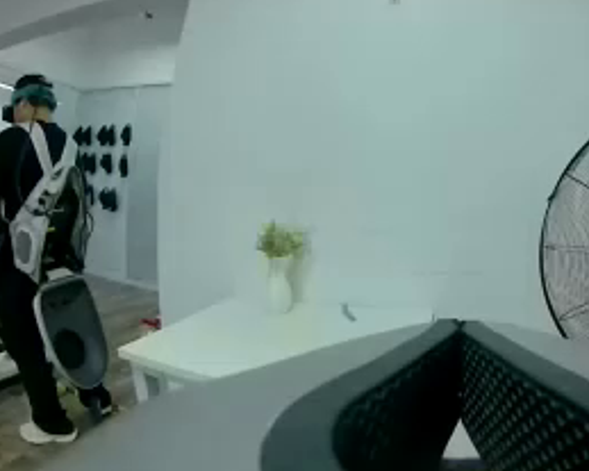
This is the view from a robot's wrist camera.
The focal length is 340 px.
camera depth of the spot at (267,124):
138cm
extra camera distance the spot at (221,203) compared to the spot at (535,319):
45cm
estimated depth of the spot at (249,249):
145cm
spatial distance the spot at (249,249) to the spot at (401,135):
74cm
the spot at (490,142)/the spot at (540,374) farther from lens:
the spot at (490,142)
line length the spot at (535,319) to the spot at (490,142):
69cm
